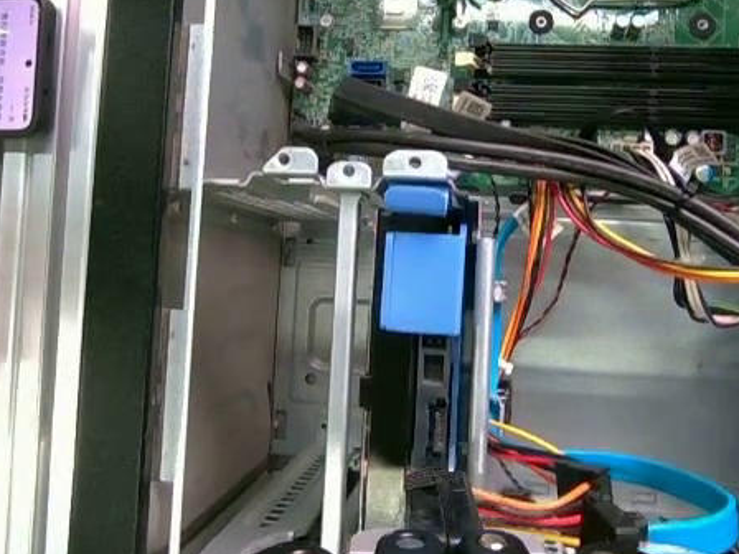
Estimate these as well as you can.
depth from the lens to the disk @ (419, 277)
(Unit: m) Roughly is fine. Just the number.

0.17

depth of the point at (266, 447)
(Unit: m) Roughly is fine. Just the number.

0.32

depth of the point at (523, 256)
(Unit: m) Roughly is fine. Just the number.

0.32

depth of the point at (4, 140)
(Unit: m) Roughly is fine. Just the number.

0.37

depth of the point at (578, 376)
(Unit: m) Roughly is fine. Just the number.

0.32

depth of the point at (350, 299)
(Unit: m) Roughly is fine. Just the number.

0.18

